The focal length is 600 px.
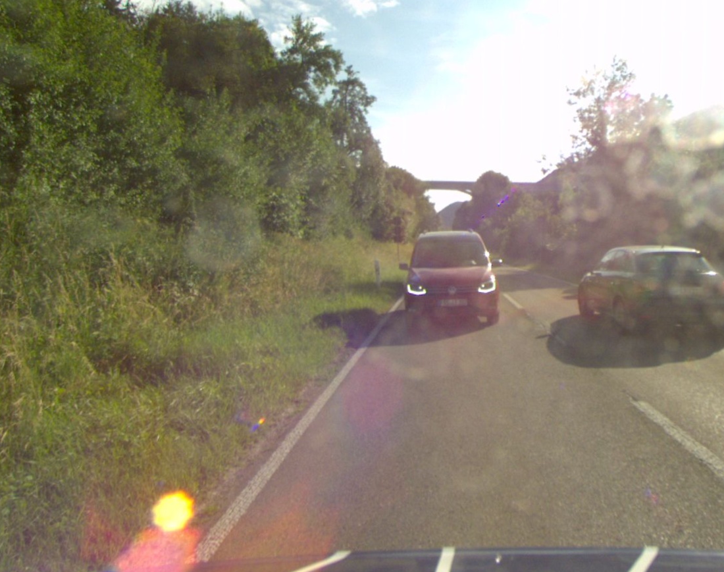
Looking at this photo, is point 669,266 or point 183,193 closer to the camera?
point 669,266

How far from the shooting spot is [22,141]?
9.77 m

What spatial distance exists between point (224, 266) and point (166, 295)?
2602 millimetres

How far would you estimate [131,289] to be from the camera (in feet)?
28.0

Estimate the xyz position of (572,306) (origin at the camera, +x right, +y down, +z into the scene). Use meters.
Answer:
(5.35, 0.51, 14.40)

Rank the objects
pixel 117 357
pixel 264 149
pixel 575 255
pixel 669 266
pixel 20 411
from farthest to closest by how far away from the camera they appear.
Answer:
1. pixel 575 255
2. pixel 264 149
3. pixel 669 266
4. pixel 117 357
5. pixel 20 411

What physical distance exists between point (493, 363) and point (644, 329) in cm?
212

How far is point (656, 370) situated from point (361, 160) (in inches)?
1504

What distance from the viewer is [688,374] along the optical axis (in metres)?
6.87

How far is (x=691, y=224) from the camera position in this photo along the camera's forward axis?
62.7ft

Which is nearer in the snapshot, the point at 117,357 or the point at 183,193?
the point at 117,357

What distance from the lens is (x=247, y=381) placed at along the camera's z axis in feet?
23.1

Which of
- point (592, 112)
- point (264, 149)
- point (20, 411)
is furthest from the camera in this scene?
point (592, 112)

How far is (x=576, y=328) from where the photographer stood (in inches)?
426

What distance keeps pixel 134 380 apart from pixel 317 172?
21.1 meters

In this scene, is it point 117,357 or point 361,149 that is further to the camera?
point 361,149

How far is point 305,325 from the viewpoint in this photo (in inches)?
420

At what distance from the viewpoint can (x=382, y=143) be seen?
42.1m

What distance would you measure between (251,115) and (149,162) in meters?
8.70

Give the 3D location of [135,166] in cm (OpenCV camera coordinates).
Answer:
(-440, -242, 1274)

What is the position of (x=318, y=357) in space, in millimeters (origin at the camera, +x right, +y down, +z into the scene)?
(-505, 943, 8269)

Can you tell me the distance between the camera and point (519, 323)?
1174 cm

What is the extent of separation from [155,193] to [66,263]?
5202 millimetres
